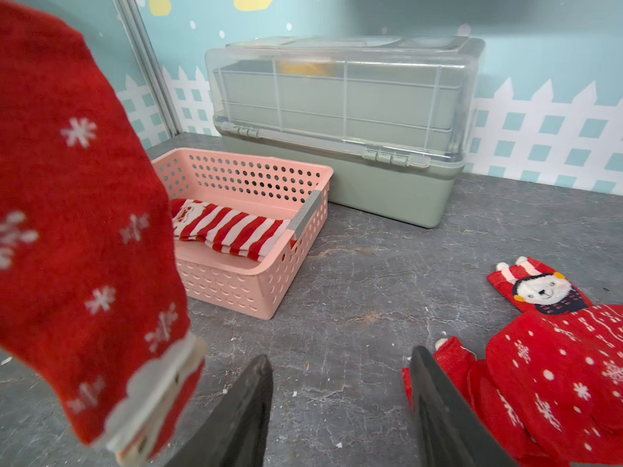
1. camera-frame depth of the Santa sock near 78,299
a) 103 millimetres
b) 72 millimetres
a
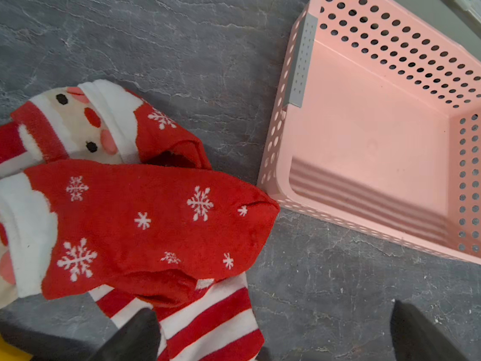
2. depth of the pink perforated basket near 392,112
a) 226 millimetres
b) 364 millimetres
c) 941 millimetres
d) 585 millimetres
b
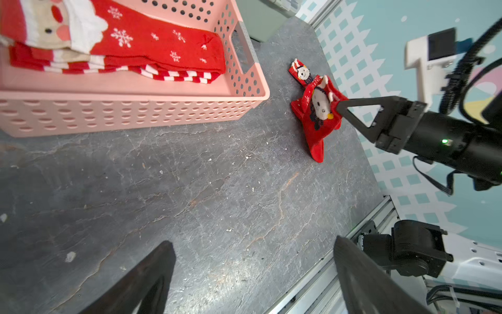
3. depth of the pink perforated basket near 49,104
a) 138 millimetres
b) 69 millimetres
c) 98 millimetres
a
